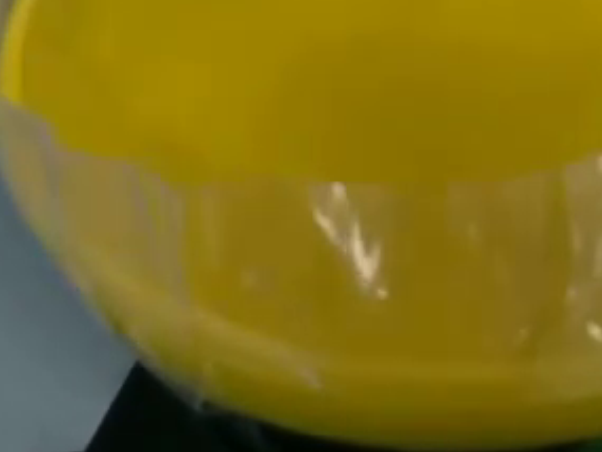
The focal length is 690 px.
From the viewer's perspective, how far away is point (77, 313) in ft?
4.24

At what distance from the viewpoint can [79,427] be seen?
120.9 centimetres

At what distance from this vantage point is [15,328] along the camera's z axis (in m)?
1.30

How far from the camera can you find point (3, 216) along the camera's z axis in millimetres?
1389
